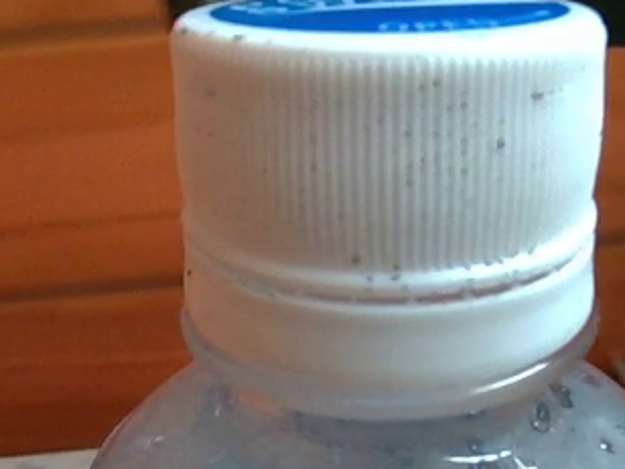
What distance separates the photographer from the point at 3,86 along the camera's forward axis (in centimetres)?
62.7

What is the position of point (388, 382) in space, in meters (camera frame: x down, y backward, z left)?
(0.011, -0.059, -0.006)

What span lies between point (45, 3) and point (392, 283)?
0.608 meters

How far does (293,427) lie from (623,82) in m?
0.618

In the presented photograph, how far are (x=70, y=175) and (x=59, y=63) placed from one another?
0.280 feet

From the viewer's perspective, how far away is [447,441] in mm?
64

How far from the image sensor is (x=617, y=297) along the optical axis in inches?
26.78

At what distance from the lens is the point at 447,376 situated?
2.32 inches

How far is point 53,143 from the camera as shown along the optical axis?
0.641 m

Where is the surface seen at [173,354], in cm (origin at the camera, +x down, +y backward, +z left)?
(10.5, -70.0, 12.0)

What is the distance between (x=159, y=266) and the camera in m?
0.673

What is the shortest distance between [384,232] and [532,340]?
16 mm

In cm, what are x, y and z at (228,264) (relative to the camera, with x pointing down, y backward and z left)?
(0.2, -6.1, 0.6)

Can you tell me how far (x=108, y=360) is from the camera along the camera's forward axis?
702 mm

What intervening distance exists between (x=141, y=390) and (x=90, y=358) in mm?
52

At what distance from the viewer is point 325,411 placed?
0.202 feet

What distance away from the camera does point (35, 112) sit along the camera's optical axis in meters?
0.633

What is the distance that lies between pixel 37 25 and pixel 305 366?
607 millimetres
